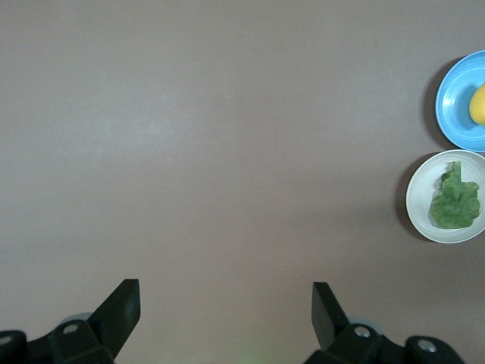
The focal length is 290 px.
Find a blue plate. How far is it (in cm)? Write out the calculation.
Position in the image: (454, 106)
Edge pixels: (459, 61), (459, 147)
Size in the image = 147 - 61 = 86 px
Physical size ~ 16.9 cm
Distance from the camera = focal length * physical size / size in the image = 290 * 16.9 / 86 = 57.0 cm
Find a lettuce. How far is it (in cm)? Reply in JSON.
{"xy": [455, 200], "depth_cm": 61.1}
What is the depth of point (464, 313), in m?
0.667
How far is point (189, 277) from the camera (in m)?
0.653
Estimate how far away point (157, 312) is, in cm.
66.4
